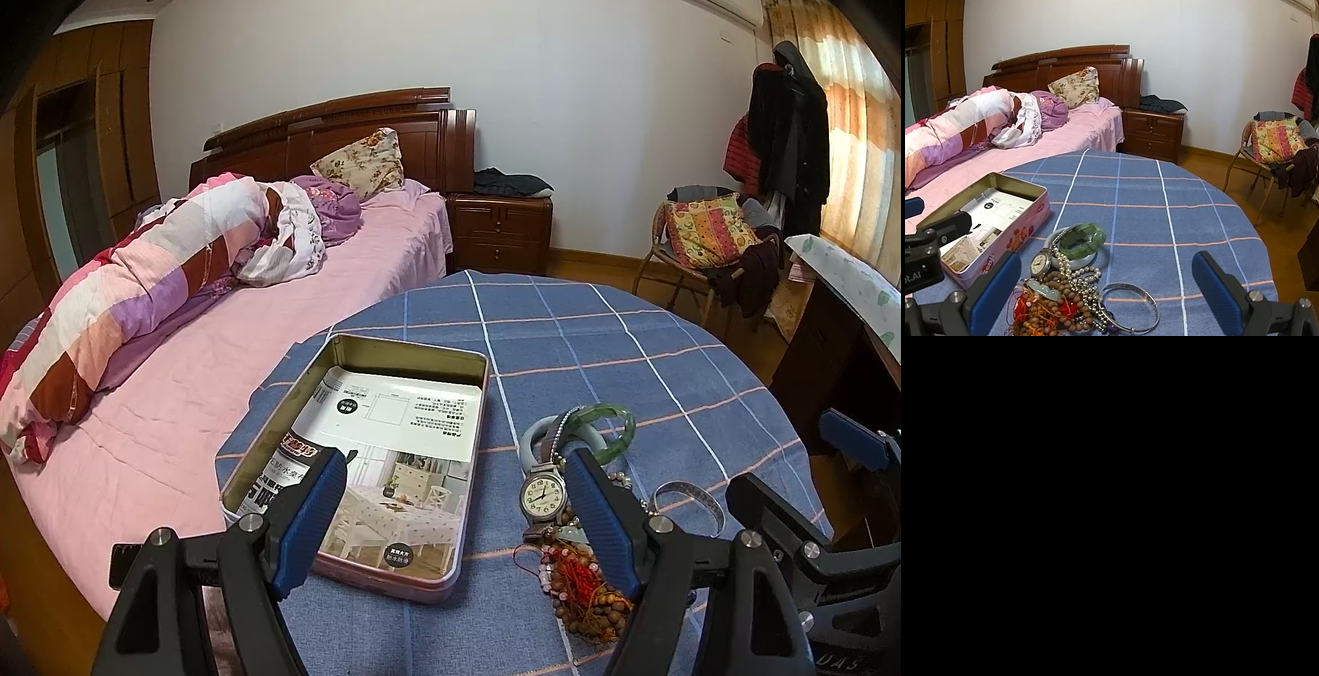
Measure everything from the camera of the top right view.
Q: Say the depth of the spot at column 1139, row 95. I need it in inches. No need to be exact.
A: Estimated at 70 in.
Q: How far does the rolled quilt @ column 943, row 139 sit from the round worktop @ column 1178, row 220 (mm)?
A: Around 1034 mm, point to point.
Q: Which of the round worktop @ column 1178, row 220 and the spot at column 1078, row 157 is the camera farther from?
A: Farther: the spot at column 1078, row 157
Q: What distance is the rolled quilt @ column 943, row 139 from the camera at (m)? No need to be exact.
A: It's 0.74 m away.
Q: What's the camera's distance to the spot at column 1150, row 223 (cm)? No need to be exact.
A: 32 cm or so.
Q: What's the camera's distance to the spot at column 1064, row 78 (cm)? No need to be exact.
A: It's roughly 179 cm from the lens.
